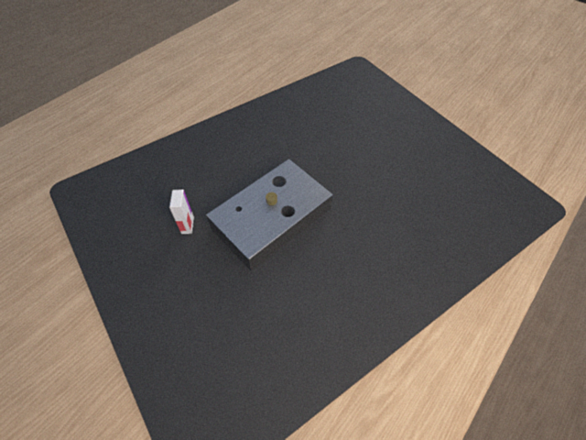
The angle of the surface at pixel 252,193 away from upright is 90 deg.
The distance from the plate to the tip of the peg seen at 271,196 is 0.8cm.
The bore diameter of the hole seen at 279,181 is 1.8cm.
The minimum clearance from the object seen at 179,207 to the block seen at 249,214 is 2.1cm.
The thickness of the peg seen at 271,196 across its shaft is 1.4cm.
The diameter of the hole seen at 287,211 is 1.7cm.
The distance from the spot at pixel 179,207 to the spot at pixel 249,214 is 7.6cm.
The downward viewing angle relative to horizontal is 56 deg.
